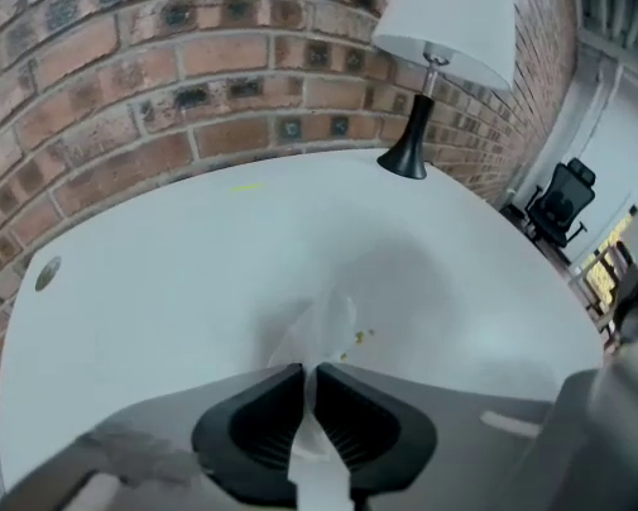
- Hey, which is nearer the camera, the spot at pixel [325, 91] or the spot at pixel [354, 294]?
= spot at pixel [354, 294]
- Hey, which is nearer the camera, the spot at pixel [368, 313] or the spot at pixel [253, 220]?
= spot at pixel [368, 313]
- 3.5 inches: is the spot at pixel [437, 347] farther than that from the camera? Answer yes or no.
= yes
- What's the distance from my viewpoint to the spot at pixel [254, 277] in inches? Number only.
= 5.9
